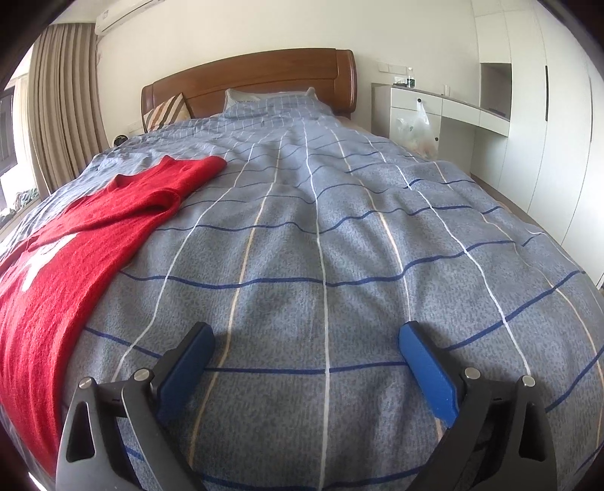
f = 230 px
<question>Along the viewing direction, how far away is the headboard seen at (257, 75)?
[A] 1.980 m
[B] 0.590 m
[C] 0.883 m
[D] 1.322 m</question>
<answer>[D]</answer>
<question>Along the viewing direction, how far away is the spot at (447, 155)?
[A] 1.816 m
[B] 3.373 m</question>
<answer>[A]</answer>
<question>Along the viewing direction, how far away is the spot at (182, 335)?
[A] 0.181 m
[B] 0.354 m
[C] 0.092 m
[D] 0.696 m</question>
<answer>[C]</answer>
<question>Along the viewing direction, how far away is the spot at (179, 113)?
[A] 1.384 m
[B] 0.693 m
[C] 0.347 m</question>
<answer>[A]</answer>
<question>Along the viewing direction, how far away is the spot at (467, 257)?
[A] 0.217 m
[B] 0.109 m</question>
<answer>[B]</answer>
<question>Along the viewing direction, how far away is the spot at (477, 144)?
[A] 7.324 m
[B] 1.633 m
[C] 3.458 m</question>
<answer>[B]</answer>
